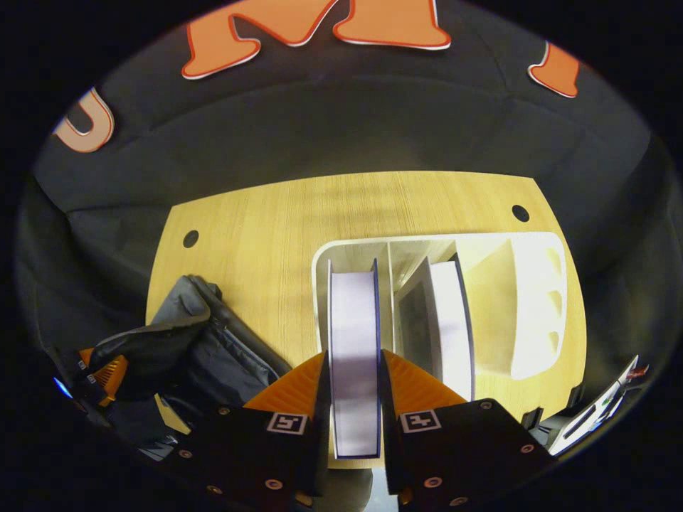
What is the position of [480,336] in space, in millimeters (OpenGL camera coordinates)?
(234, -152, -308)

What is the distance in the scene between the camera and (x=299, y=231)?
481 millimetres

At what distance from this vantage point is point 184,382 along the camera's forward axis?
329 mm

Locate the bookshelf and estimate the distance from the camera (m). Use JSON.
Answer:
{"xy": [535, 299], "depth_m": 0.219}

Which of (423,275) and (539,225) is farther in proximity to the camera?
(539,225)

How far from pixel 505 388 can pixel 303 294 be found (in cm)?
47.2

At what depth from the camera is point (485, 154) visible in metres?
0.40

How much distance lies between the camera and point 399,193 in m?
0.50

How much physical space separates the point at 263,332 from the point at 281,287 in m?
0.11

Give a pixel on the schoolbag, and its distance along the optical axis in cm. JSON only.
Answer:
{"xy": [204, 348], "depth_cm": 36.2}

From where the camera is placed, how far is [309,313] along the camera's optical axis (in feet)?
1.33

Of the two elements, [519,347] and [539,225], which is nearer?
[519,347]

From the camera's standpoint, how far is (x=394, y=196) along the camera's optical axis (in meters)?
0.49

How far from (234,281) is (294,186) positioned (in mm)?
295

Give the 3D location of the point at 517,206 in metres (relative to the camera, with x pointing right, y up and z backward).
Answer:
(0.461, 0.152, -0.451)

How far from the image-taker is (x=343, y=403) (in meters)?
0.11

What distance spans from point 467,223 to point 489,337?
0.946ft

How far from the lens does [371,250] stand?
0.853ft

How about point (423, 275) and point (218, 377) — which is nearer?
point (423, 275)
